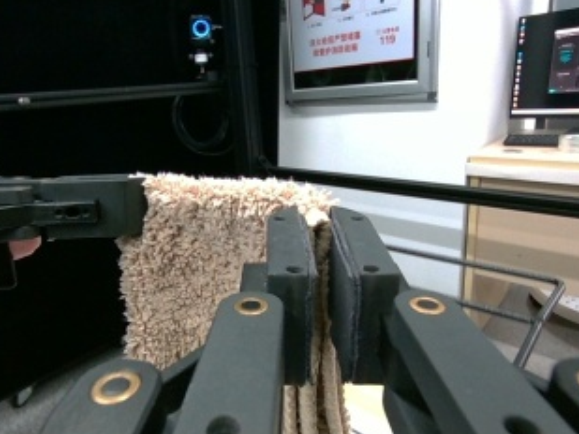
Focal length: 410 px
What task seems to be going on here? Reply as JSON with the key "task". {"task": "holding up a fluffy cloth with grippers"}
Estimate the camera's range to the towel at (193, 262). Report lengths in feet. 0.6ft.
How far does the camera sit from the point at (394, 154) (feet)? 4.7ft.
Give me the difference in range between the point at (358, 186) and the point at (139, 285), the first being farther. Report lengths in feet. 3.5ft.
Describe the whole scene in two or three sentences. Dark gripper fingers in the foreground hold a fluffy beige cloth, and another dark gripper holds it at the left. Behind them are black bars, a dark area on the left and a white wall with a framed screen or poster showing red Chinese text. On the right, a monitor and keyboard sit on a light wooden desk.
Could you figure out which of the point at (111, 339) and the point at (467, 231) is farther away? The point at (111, 339).
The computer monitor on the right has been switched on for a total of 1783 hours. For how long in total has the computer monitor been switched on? The computer monitor has been switched on for a total of 1783 hours.
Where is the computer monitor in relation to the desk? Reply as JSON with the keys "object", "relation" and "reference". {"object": "computer monitor", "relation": "on", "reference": "desk"}
